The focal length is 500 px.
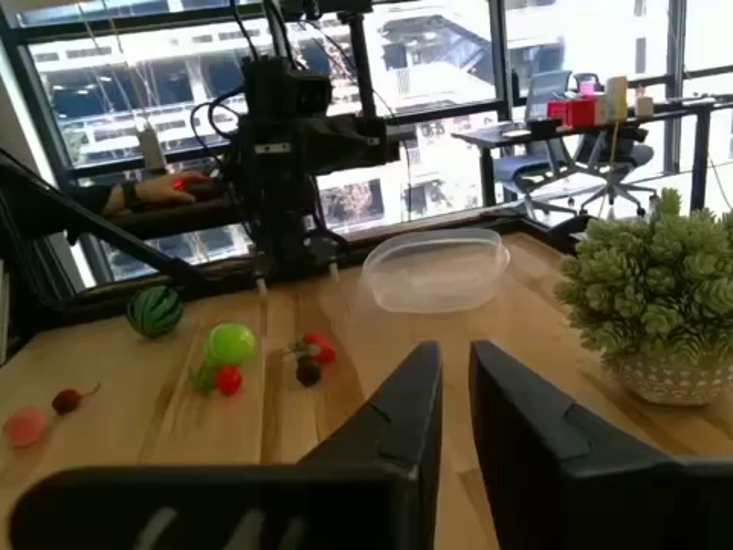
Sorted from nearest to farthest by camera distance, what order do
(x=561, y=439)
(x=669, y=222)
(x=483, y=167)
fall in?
(x=561, y=439) → (x=669, y=222) → (x=483, y=167)

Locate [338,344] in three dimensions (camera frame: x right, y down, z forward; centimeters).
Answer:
(-2.9, 7.5, 54.0)

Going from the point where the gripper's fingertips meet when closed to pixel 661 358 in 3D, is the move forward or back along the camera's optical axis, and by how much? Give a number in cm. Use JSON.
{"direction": "forward", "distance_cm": 21.0}

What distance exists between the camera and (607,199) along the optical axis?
2966 millimetres

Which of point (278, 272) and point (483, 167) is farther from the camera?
point (483, 167)

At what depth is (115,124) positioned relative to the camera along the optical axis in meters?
3.28

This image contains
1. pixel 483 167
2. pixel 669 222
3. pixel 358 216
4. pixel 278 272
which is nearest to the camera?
pixel 669 222

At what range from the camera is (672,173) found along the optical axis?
341.4 cm

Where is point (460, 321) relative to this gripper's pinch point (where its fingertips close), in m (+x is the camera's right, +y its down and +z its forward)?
(0.085, 0.033, 0.437)

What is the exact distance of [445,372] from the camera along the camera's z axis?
453mm

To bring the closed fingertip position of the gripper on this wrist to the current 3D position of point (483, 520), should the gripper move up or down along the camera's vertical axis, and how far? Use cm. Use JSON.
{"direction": "down", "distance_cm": 12.9}

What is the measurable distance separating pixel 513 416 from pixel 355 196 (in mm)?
3432

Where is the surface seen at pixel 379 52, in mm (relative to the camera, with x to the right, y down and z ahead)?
(95, -1513, 3380)

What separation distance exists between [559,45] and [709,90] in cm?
126.5

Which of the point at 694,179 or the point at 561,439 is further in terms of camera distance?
the point at 694,179

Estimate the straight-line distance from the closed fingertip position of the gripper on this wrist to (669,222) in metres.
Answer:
0.29

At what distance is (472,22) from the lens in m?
3.35

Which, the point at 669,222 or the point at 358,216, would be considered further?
the point at 358,216

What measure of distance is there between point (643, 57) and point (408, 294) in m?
3.80

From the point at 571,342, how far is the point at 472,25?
343.9 centimetres

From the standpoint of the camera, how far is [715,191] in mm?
3459

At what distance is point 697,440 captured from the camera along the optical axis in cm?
31.6

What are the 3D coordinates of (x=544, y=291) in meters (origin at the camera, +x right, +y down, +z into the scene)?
(0.215, 0.019, 0.582)

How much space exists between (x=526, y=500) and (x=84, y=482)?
2.12 inches

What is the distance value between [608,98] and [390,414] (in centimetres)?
269.4

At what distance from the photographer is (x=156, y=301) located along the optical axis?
619 mm

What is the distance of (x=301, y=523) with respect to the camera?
1.43 inches
